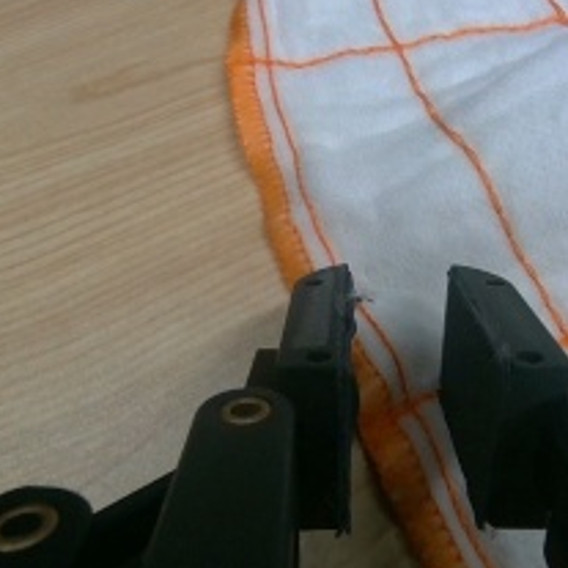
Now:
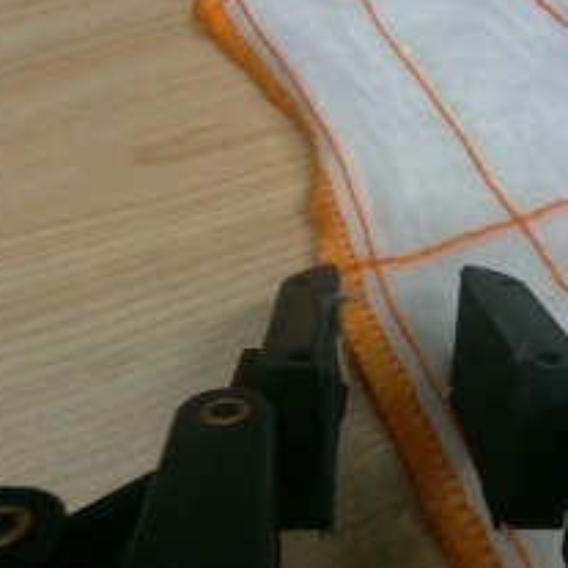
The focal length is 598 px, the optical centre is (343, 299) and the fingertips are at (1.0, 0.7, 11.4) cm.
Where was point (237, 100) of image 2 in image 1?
[165, 38]
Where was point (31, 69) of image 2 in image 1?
out of view
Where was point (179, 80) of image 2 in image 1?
[112, 27]
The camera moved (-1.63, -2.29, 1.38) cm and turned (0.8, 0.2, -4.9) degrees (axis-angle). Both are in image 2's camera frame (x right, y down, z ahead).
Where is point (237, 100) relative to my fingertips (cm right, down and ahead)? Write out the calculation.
Match in image 1: (165, 38)
Lens distortion: small
With the camera's turn undone = (165, 38) rotated by (-0.8, -0.2, 4.9) degrees = (186, 33)
Parallax in y = 33 − 100 = -67 px
Pixels from centre = 33 − 299 = -266 px
Depth = (focal length × move down − pixels from centre × move ahead) / parallax = (598 × (-2.29) − (-266) × 1.38) / (-67) = (-1369.42 − (-367.08)) / (-67) = -1002.34 / (-67) = 15.0 cm
Right of the camera = (x − centre x) × depth / focal length = (237 − 343) × 15.0 / 598 = -2.7 cm
Down from the camera = (y − centre y) × depth / focal length = (100 − 299) × 15.0 / 598 = -5.0 cm
From the fingertips = (right, down, depth) − fingertips = (-2.7, -5.0, 15.0) − (1.0, 0.7, 11.4) = (-3.7, -5.7, 3.6) cm
Between the fingers? no
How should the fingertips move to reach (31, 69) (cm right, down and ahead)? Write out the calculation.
Match in image 1: out of view, so can't triangulate
Estimated depth ≈ 15.1 cm
Right of the camera ≈ -8.0 cm
Down from the camera ≈ -5.9 cm
From the fingertips = (right, down, depth) − fingertips = (-8.0, -5.9, 15.1) − (1.0, 0.7, 11.4) = (-9.0, -6.6, 3.7) cm
Between the fingers? no
